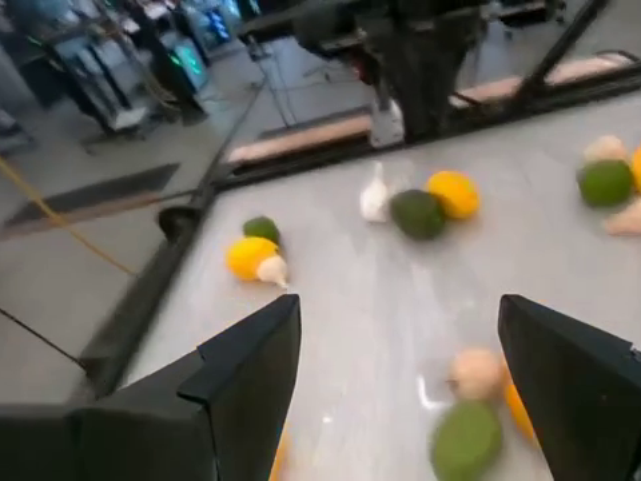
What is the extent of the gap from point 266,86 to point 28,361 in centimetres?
283.8

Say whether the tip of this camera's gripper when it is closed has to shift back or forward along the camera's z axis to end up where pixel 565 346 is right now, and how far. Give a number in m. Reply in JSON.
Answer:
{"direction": "back", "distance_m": 0.033}

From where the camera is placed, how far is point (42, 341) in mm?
2132

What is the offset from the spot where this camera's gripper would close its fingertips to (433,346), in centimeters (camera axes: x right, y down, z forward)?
(8.0, 7.5, 27.3)

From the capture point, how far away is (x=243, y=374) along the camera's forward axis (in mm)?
71

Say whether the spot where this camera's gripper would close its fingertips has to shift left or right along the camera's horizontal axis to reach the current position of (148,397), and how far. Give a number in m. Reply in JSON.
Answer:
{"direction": "left", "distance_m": 0.045}

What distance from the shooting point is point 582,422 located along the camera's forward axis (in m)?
0.07

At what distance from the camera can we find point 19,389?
191.2 cm

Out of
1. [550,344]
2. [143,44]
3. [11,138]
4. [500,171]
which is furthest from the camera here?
[11,138]

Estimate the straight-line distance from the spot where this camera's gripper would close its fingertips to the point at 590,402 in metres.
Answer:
0.05

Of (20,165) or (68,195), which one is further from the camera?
(20,165)

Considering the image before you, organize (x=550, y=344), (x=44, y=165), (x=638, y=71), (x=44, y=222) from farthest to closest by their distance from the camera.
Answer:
(x=44, y=165)
(x=44, y=222)
(x=638, y=71)
(x=550, y=344)

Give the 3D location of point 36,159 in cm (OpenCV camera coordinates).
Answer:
(-278.1, -79.7, 456.0)

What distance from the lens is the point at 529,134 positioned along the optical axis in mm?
586

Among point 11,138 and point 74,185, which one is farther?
point 11,138

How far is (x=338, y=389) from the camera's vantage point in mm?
382

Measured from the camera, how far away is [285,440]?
0.36m

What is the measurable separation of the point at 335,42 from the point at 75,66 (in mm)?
4516

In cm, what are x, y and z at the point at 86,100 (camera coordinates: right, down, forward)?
(-209.6, -125.8, 412.6)

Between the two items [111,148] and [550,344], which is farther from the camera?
[111,148]

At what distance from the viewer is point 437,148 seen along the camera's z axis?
2.090 ft

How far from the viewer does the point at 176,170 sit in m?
3.20

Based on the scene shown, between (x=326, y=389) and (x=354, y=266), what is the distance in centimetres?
15.8

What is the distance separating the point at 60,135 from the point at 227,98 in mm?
2135

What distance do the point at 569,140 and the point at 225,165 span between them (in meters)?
0.57

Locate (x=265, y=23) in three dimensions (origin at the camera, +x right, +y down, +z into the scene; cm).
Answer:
(-14.4, -57.7, 117.2)

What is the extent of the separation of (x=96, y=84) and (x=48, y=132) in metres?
1.49
